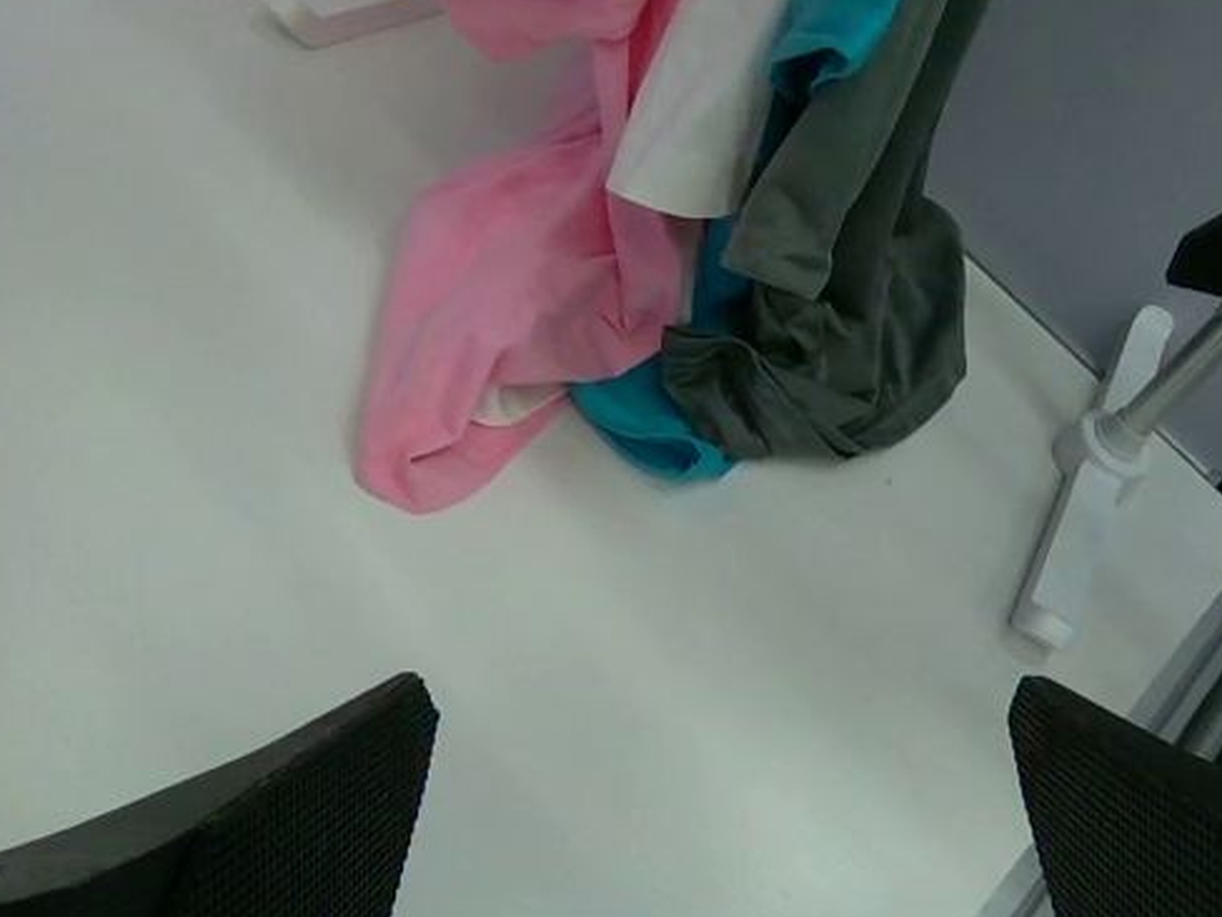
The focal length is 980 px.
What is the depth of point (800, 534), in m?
0.526
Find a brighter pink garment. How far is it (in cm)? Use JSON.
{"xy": [534, 279], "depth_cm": 45.8}
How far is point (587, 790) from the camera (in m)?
0.407
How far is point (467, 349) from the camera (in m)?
0.437
